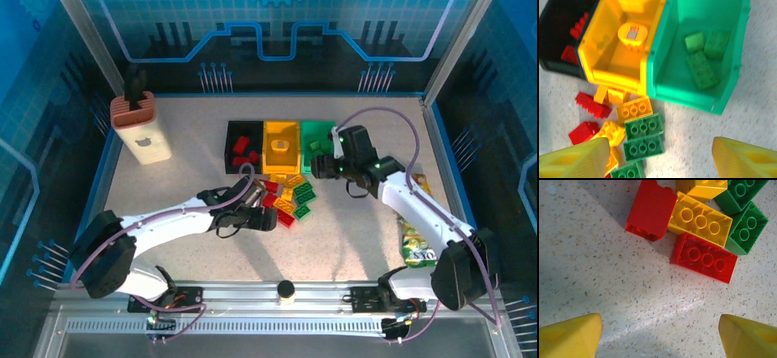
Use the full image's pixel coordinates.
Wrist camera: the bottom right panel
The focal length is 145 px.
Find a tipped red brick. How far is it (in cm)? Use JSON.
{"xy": [651, 209], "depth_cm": 11.4}
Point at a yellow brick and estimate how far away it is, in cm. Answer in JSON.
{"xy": [699, 219], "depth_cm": 14.1}
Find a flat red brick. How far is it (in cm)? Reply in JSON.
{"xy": [703, 257], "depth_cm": 14.5}
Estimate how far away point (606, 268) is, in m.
0.138
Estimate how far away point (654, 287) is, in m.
0.152
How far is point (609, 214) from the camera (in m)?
0.135
